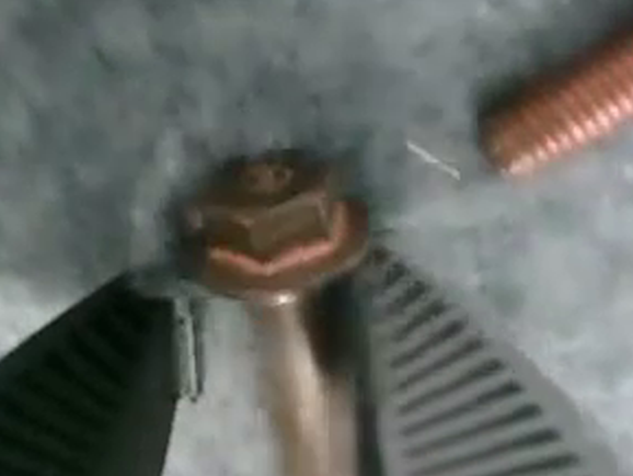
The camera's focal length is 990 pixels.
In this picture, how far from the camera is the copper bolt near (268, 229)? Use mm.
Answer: 109 millimeters
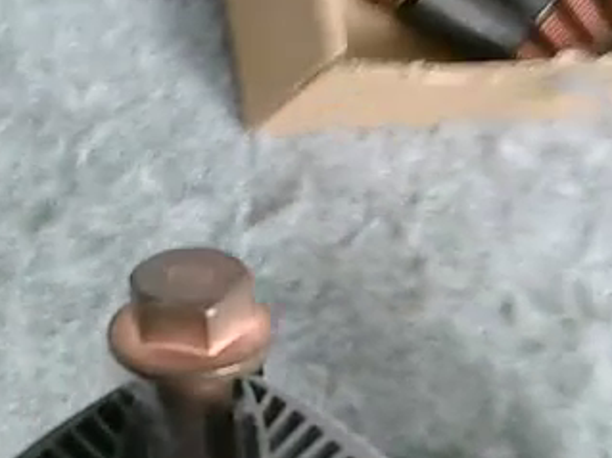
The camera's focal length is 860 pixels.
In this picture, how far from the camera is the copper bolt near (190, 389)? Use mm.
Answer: 115 millimeters
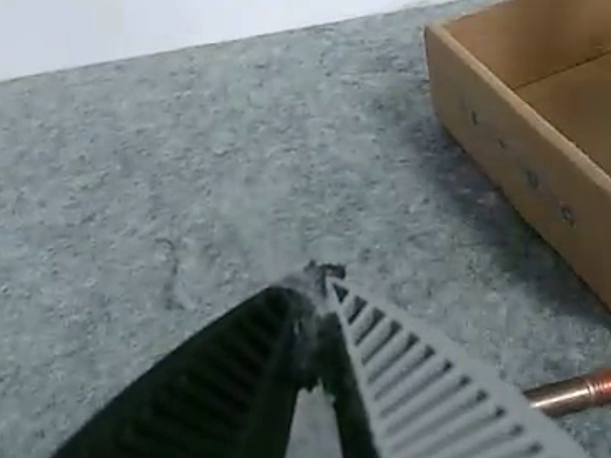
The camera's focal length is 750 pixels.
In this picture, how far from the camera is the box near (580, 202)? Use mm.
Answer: 240 millimeters
